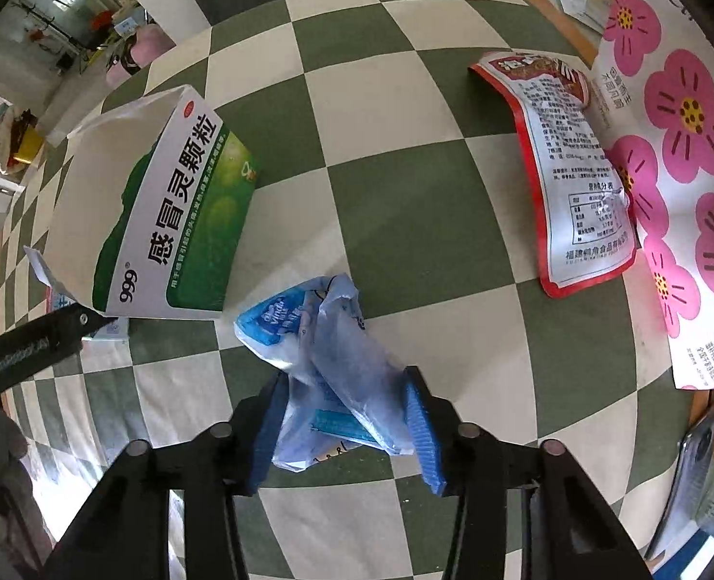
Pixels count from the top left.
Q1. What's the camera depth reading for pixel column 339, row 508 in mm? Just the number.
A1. 123

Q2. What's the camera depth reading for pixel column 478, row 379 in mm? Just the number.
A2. 123

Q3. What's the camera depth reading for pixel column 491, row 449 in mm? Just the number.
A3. 63

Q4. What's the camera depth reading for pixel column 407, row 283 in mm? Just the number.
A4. 131

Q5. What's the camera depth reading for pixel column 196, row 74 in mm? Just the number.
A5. 168

